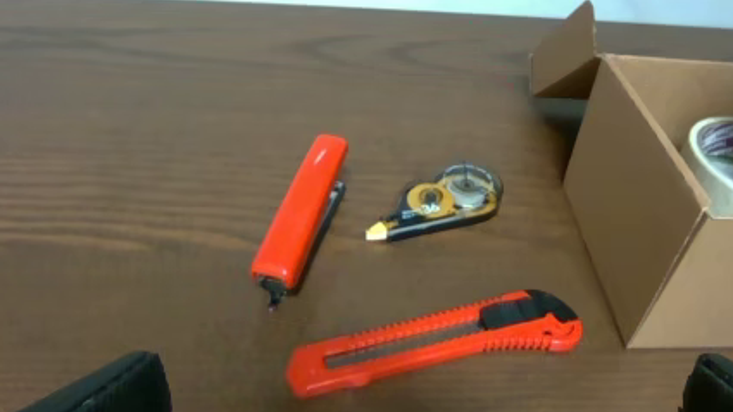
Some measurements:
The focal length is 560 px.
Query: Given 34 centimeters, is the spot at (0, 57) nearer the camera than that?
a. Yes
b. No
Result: b
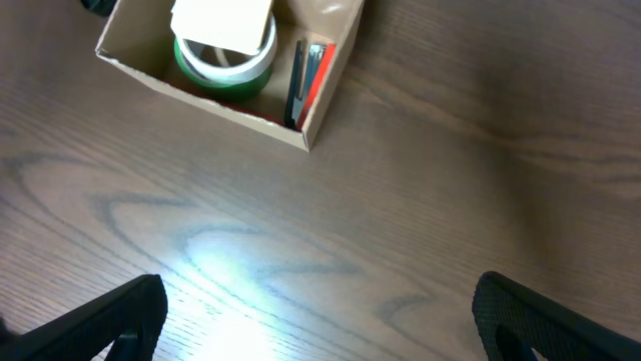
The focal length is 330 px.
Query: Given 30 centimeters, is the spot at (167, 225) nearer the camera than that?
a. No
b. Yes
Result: a
